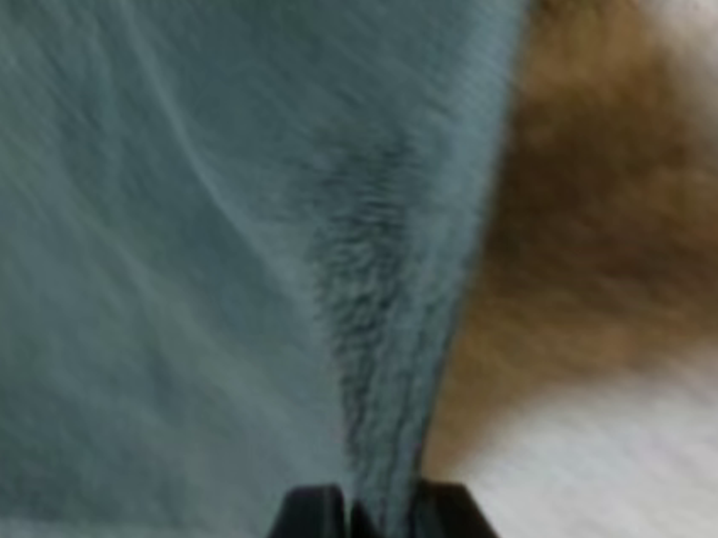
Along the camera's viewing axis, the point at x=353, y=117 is 6 inches out.
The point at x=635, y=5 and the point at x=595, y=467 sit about 3 inches from each other.
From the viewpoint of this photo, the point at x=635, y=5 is 7 inches away.
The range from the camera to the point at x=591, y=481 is 8 inches.
